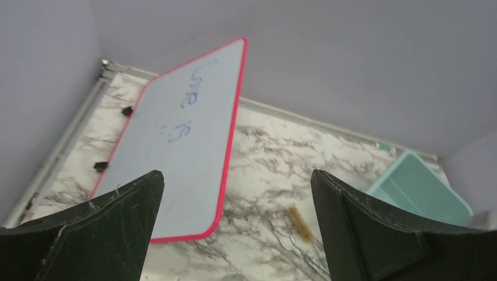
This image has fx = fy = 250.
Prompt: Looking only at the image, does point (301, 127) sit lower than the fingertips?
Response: no

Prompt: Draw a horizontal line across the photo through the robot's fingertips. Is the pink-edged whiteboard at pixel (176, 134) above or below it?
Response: above

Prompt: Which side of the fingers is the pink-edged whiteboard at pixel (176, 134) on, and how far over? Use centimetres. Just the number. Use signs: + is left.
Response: +12.1

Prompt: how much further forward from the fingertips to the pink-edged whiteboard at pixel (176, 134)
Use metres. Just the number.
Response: 0.218

